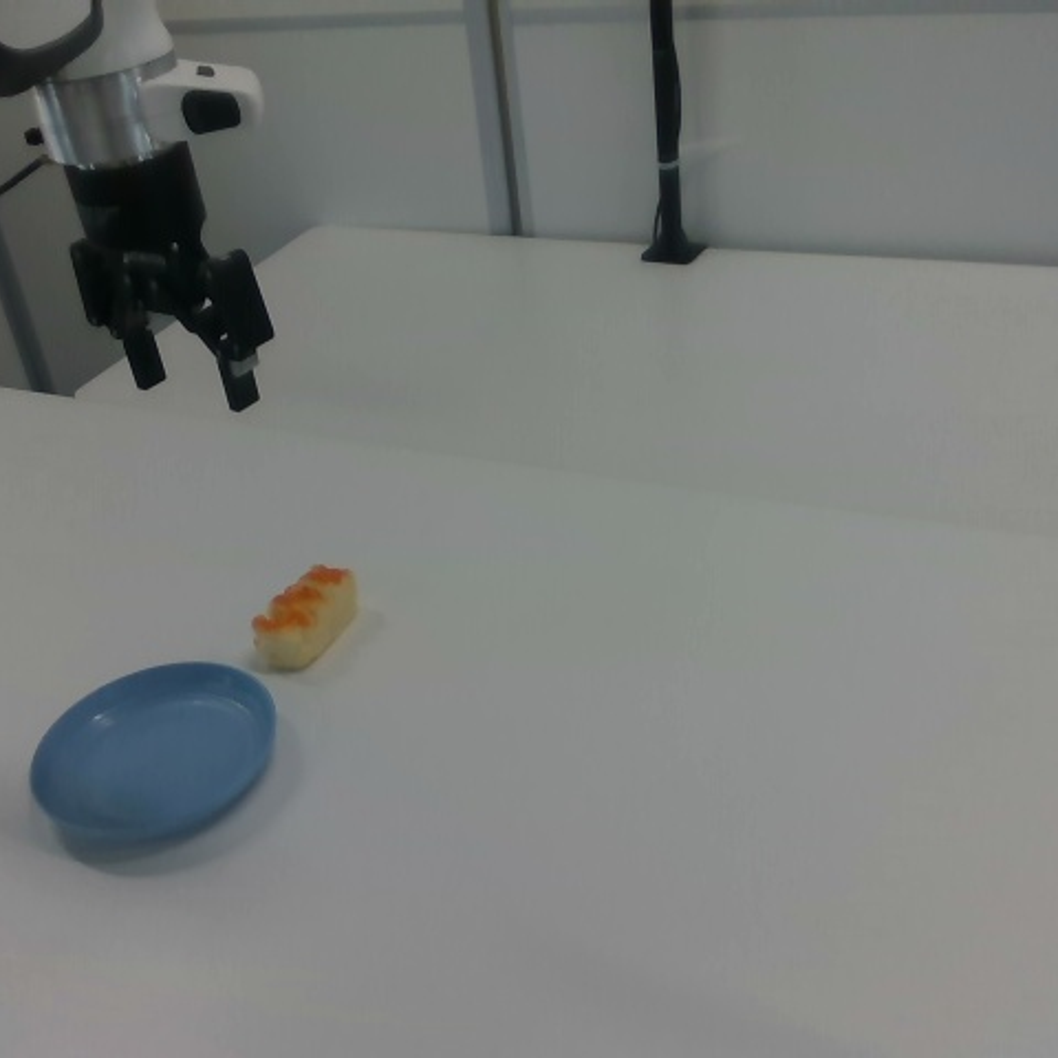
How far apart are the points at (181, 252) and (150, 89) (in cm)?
9.8
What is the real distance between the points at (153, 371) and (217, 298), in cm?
12.8
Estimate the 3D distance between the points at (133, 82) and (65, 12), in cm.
6.9
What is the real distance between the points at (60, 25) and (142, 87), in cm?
7.3
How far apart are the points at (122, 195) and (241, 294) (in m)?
0.088
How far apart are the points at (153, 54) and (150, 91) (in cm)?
3.1
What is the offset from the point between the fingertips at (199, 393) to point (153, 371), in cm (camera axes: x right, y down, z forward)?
-3.6, -1.7, 2.1
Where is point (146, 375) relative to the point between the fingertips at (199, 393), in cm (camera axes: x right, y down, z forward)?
-4.0, -1.4, 1.7
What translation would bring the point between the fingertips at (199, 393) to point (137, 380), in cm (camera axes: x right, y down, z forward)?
-4.5, -1.0, 1.5
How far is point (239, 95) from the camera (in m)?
0.772
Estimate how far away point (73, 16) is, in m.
0.693
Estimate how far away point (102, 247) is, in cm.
80.8
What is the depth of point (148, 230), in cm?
79.7
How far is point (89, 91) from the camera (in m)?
0.747
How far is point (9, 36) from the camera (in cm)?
66.6
